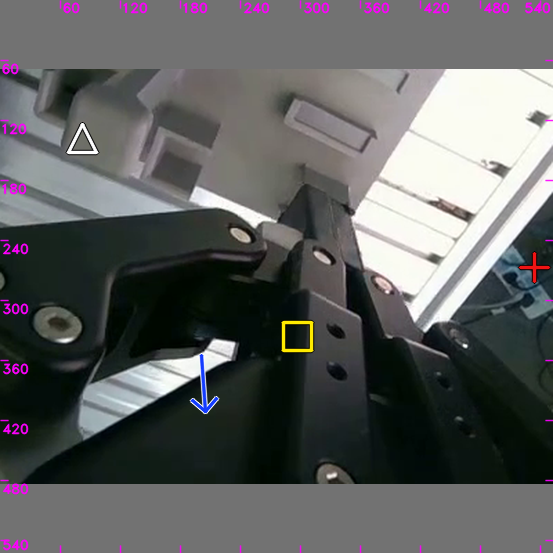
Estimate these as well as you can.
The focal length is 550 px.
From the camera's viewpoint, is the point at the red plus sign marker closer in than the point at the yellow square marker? nope
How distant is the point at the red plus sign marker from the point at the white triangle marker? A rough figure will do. about 132 cm
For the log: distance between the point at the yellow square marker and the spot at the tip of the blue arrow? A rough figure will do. about 2 cm
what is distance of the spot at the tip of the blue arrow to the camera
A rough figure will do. about 8 cm
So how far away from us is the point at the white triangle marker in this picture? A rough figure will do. about 21 cm
